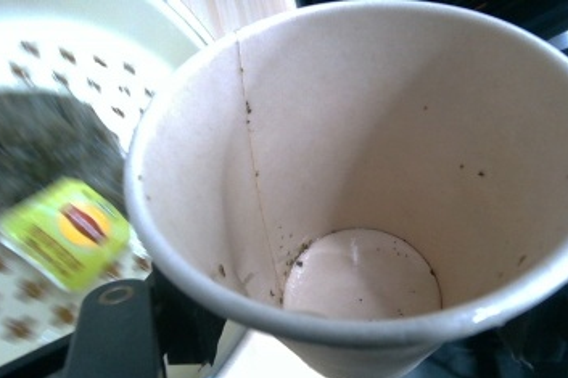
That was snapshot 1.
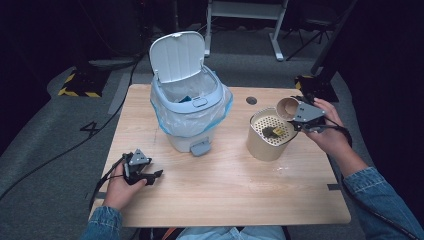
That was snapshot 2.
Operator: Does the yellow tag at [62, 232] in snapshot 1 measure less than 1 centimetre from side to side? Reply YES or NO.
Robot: NO
